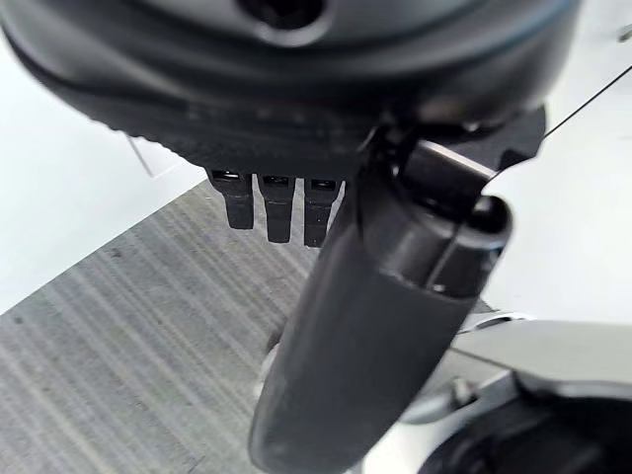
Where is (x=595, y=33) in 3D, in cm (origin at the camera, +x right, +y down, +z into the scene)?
(27.5, -22.2, 30.1)

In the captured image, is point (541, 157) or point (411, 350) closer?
point (411, 350)

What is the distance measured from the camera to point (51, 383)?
0.517 metres

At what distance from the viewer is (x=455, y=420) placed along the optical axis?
0.299ft

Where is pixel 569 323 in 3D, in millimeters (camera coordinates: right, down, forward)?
(83, 26, 103)

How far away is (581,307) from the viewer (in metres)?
0.567

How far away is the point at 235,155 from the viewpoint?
0.228 ft

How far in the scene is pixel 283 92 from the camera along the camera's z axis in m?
0.049

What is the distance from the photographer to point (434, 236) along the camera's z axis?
0.053m

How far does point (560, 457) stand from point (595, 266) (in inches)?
22.15

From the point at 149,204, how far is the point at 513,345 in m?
0.677

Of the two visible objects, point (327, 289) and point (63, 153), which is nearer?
point (327, 289)

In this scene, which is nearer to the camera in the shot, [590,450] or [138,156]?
[590,450]

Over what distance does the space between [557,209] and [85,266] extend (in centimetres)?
83.8

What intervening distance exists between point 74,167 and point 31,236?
0.452 feet

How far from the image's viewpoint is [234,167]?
7.8 cm

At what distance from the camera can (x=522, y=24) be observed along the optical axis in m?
0.039

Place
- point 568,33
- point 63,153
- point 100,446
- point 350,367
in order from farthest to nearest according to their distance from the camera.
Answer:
point 100,446, point 63,153, point 350,367, point 568,33

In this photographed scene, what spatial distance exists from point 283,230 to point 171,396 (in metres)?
0.557

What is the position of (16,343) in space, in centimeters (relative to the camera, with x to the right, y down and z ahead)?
(-54.9, 16.6, 51.9)

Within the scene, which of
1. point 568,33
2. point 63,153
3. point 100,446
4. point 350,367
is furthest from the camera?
point 100,446

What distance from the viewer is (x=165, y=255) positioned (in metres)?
0.620
